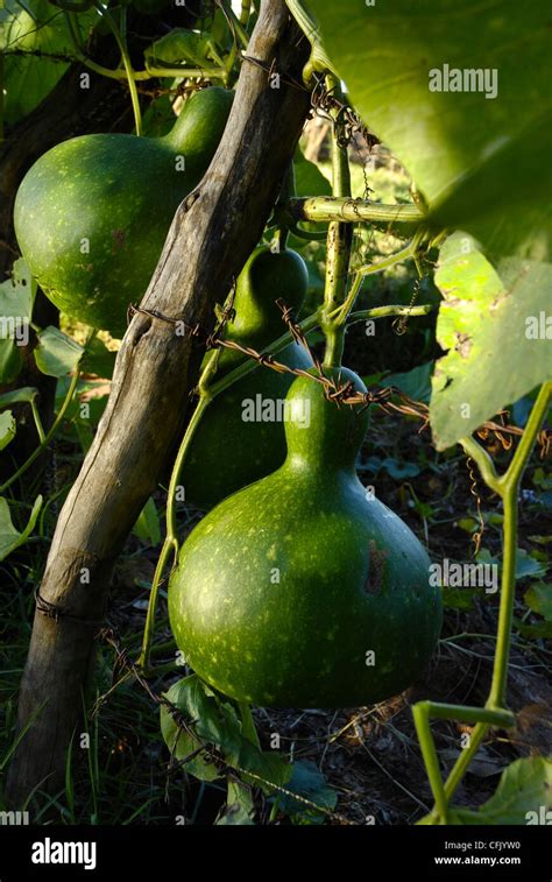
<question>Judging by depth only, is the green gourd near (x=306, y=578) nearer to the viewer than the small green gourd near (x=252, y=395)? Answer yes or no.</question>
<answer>yes</answer>
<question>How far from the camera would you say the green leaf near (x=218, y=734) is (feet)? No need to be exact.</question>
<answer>around 4 feet</answer>
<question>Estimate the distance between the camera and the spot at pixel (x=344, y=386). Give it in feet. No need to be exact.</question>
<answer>around 4 feet</answer>
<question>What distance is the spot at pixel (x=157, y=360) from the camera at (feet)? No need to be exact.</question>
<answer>around 4 feet</answer>
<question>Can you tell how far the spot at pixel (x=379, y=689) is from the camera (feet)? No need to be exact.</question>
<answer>around 4 feet</answer>
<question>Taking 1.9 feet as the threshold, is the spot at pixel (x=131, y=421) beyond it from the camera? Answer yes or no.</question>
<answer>yes</answer>
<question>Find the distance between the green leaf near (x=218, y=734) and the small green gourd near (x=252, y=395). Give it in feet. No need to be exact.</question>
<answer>around 1 foot</answer>
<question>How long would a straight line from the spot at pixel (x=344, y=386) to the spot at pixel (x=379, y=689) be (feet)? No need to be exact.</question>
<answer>around 1 foot</answer>
